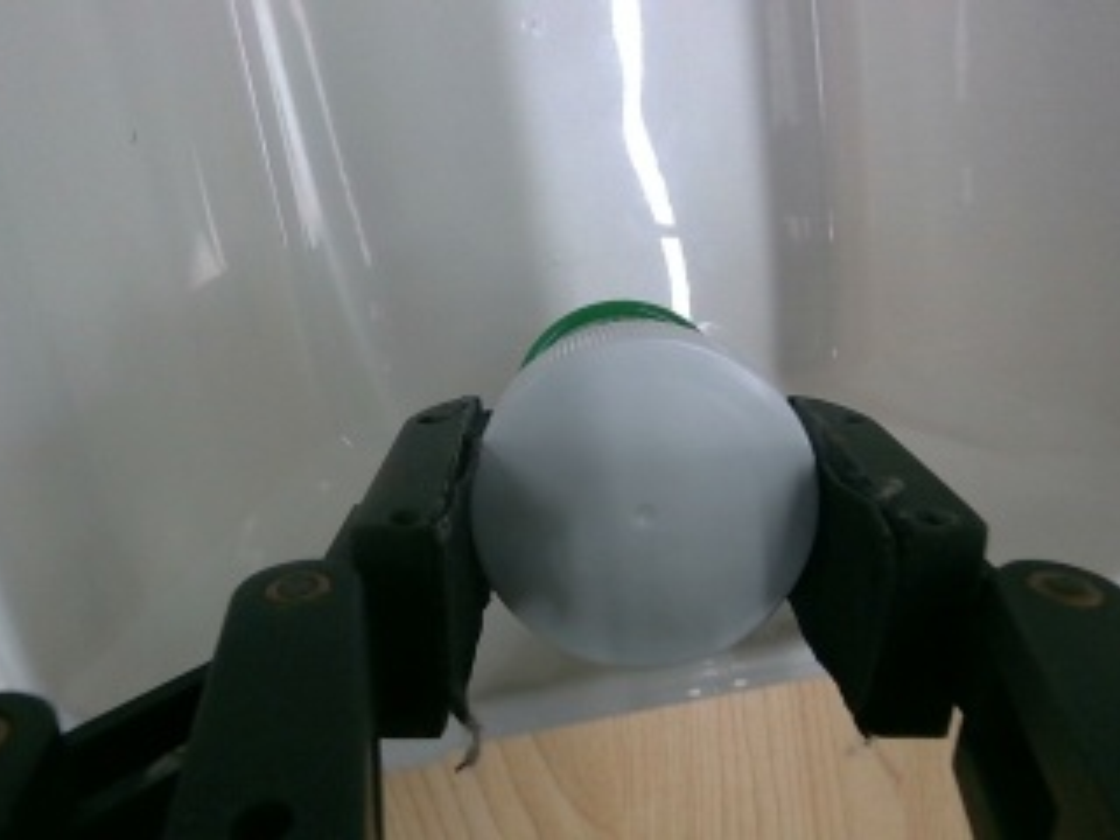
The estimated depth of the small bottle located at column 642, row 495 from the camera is 8.6 centimetres.
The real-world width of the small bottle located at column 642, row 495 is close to 3.9 centimetres.
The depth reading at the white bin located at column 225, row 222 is 19.1 centimetres.
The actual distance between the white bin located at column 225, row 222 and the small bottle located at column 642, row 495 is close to 15.3 centimetres.
